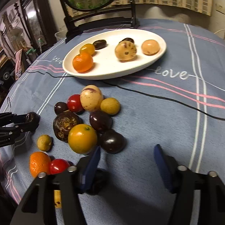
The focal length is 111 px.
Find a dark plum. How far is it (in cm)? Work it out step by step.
Pixel: (112, 141)
Edge pixels: (102, 133), (122, 150)
Size in the image = √((122 - 102)² + (150 - 133)²) = 26 px
Real size ≈ 3.1 cm
Distance = focal length × real size / size in the image = 111 × 3.1 / 26 = 13.2 cm
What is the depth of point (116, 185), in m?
0.115
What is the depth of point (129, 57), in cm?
20.7
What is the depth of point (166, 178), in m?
0.074
